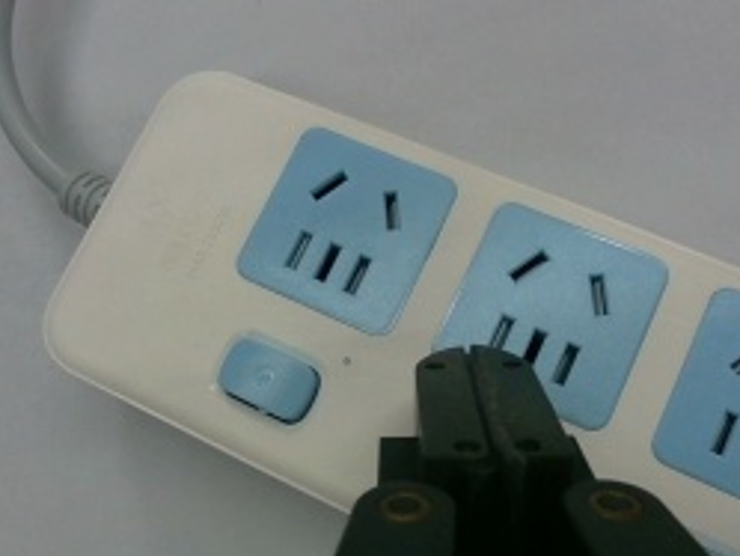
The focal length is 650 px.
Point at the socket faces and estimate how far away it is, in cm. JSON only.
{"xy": [343, 230], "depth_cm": 12.4}
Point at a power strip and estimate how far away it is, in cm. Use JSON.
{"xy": [233, 191], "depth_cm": 12.8}
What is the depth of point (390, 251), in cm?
12.2
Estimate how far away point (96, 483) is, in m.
0.15
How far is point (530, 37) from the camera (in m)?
0.16
